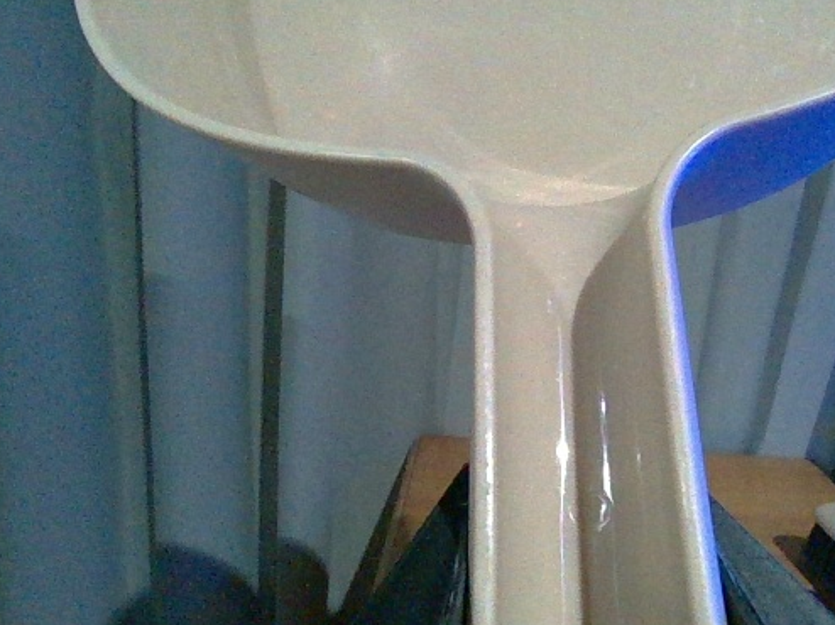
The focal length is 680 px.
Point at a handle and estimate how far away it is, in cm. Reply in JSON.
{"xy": [599, 614], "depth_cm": 8.7}
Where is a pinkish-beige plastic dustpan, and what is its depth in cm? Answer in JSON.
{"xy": [541, 98], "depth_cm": 18.0}
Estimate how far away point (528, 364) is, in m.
0.094
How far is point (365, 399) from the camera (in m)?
0.734
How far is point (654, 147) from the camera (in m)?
0.170
